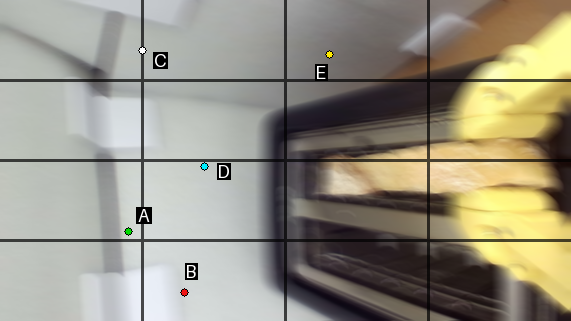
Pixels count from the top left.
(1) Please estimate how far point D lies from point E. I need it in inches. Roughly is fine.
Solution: 10 inches
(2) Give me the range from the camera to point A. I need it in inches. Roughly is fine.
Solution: 16 inches
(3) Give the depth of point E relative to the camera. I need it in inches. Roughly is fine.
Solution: 19 inches
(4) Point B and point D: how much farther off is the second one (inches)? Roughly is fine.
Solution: 3 inches
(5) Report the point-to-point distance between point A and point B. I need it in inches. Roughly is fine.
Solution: 4 inches
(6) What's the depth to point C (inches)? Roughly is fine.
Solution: 16 inches
